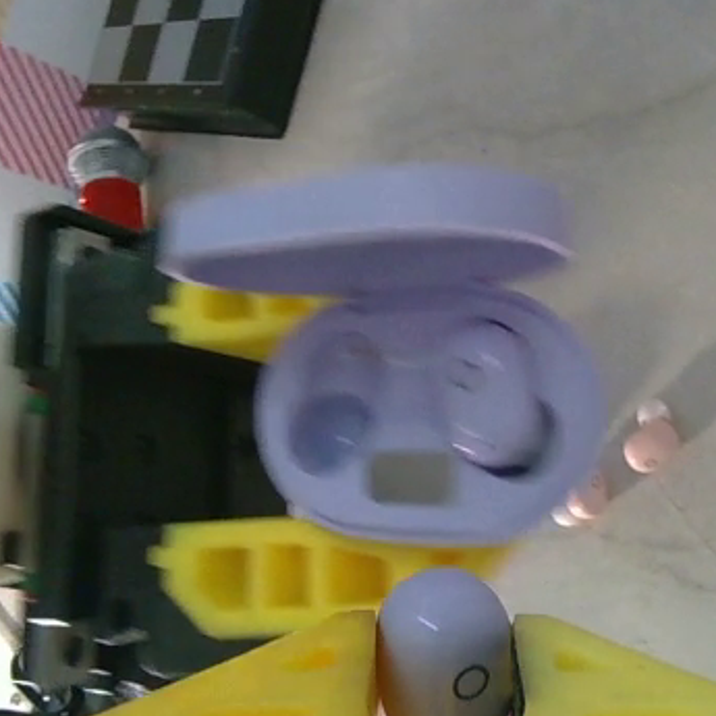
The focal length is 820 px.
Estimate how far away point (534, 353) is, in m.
0.122
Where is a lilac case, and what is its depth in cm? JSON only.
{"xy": [416, 243], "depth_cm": 10.3}
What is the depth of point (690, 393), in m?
0.313
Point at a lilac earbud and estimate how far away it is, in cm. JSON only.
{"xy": [490, 401], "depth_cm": 12.0}
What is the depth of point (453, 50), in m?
0.419
